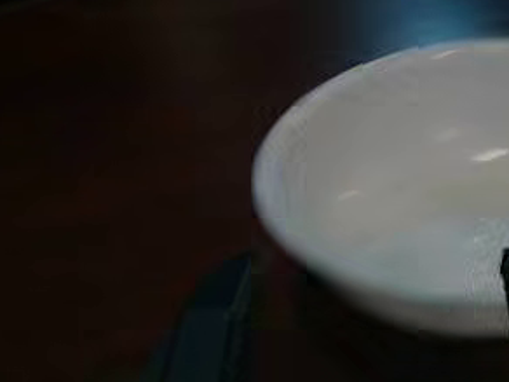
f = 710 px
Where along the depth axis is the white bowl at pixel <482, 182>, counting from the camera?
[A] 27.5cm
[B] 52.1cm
[A] 27.5cm
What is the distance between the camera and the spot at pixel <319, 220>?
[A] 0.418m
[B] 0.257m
[B] 0.257m
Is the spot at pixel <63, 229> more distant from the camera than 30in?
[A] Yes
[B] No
[B] No
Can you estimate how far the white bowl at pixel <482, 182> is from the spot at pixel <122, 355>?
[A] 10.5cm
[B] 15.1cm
[B] 15.1cm
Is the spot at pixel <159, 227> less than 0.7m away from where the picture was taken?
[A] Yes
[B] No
[A] Yes
